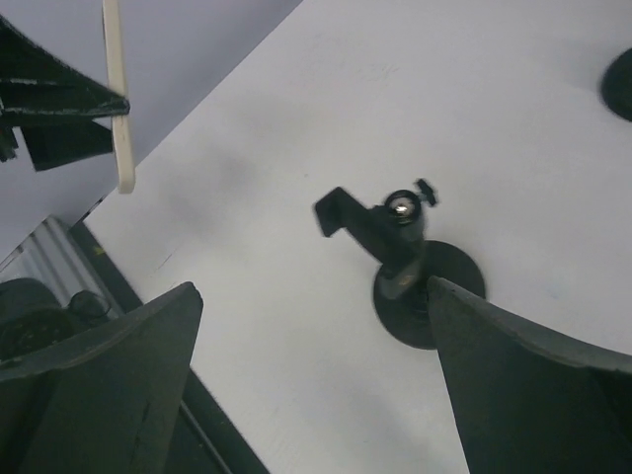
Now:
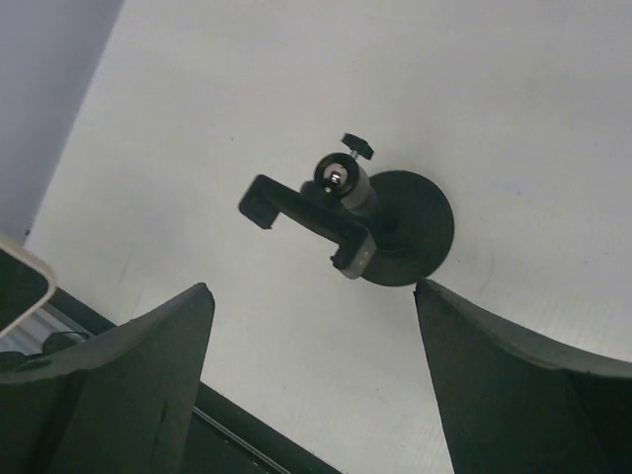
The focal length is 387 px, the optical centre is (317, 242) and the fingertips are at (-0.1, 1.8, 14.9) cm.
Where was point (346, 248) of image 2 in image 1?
[393, 264]
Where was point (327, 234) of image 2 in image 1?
[379, 249]
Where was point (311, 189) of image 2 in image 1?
[379, 210]
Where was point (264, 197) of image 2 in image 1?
[337, 205]
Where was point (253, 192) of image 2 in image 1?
[330, 197]
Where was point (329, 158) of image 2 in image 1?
[401, 192]
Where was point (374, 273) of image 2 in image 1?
[395, 323]
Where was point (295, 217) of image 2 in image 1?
[357, 231]
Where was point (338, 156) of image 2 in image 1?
[408, 193]
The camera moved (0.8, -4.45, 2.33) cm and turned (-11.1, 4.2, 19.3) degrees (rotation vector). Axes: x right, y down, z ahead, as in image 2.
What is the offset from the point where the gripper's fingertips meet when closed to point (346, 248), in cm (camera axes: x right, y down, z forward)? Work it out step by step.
Match in image 1: (393, 264)
Lens distortion: small
With the camera's turn undone = (393, 264) rotated by (11.1, -4.2, -19.3) degrees = (356, 168)
Shift in y = 168 - 248 = -80 px
Pixels from centre = 168 - 242 = -74 px
Depth = (focal length × move down - pixels from centre × move ahead) / shift = (387 × (-4.45) - (-74) × 2.33) / (-80) = (-1722.15 - (-172.42)) / (-80) = -1549.73 / (-80) = 19.4 cm
Right of the camera = (x - centre x) × depth / focal length = (346 - 317) × 19.4 / 387 = 1.5 cm
Down from the camera = (y - centre y) × depth / focal length = (248 - 242) × 19.4 / 387 = 0.3 cm
Offset = (right, down, depth) - fingertips = (1.5, 0.3, 19.4) - (-0.1, 1.8, 14.9) = (1.6, -1.5, 4.5) cm
Between the fingers? no
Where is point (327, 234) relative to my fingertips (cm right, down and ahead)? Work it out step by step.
Match in image 1: (379, 249)
Lens distortion: small
With the camera's turn undone = (379, 249) rotated by (11.1, -4.2, -19.3) degrees = (338, 158)
Shift in y = 158 - 234 = -76 px
Pixels from centre = 158 - 242 = -84 px
Depth = (focal length × move down - pixels from centre × move ahead) / shift = (387 × (-4.45) - (-84) × 2.33) / (-76) = (-1722.15 - (-195.72)) / (-76) = -1526.43 / (-76) = 20.1 cm
Right of the camera = (x - centre x) × depth / focal length = (327 - 317) × 20.1 / 387 = 0.5 cm
Down from the camera = (y - centre y) × depth / focal length = (234 - 242) × 20.1 / 387 = -0.4 cm
Offset = (right, down, depth) - fingertips = (0.5, -0.4, 20.1) - (-0.1, 1.8, 14.9) = (0.6, -2.2, 5.2) cm
Between the fingers? no
